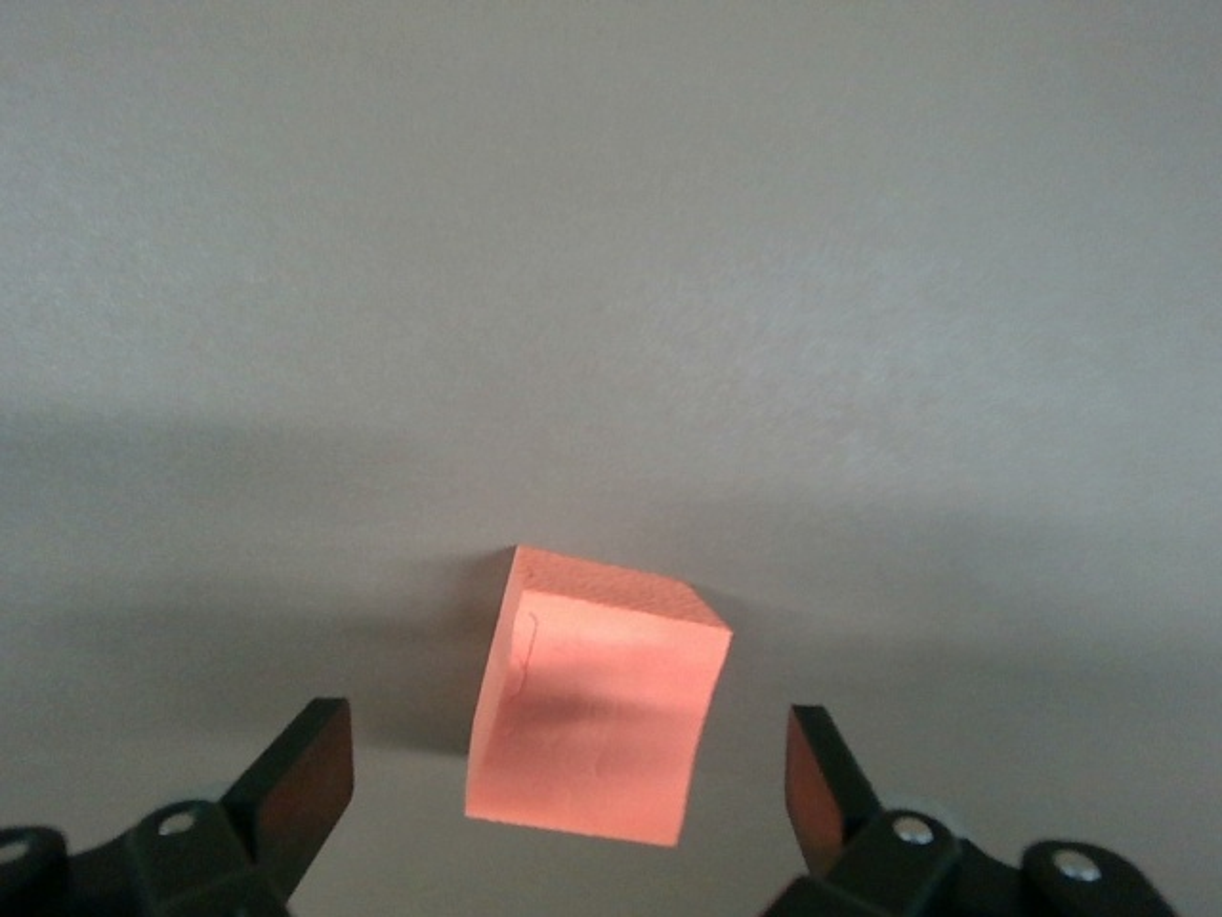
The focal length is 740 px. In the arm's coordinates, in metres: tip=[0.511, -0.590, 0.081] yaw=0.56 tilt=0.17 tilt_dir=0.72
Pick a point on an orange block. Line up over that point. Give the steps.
Orange block: at (608, 654)
Going straight down, the gripper lands at: (560, 702)
Offset right in the image ≈ 0.012 m
Offset up in the image ≈ 0.012 m
Image right, in the arm's axes = (cos(yaw), sin(yaw)) = (cos(0.56), sin(0.56)) = (0.847, 0.531)
Image up, in the arm's axes = (-sin(yaw), cos(yaw)) = (-0.531, 0.847)
Move = offset right × image right + offset up × image up = 0.012 × (0.847, 0.531) + 0.012 × (-0.531, 0.847) = (0.004, 0.017) m
New position = tip + move = (0.511, -0.590) + (0.004, 0.017) = (0.515, -0.573) m
Distance to move = √(0.004² + 0.017²) = 0.017 m
Lined up before moving (within 0.02 m)? 0.017 < 0.02, so yes
